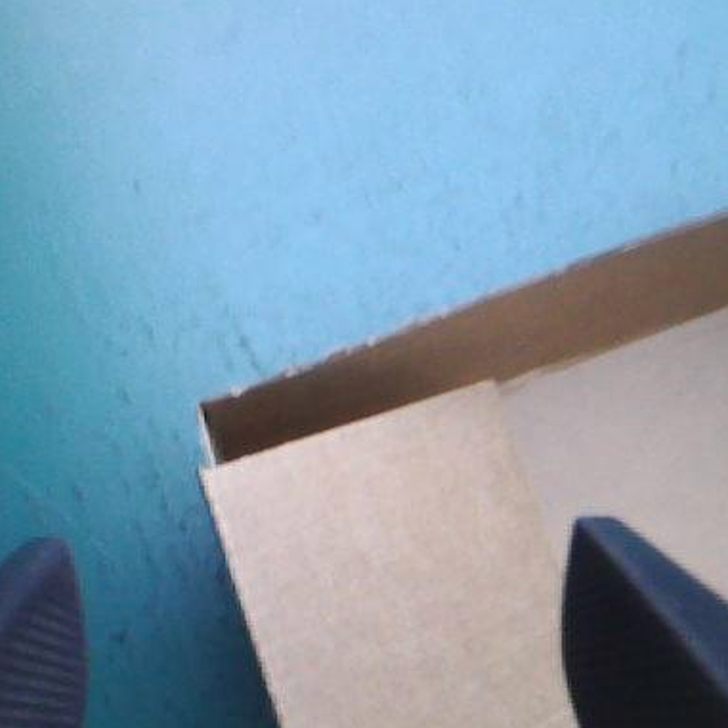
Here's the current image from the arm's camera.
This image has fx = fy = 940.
[INFO] sideways move to the brown box at (711, 385): Right: 14 cm
[INFO] the brown box at (711, 385) ahead of fingertips along the gripper's axis: 21 cm
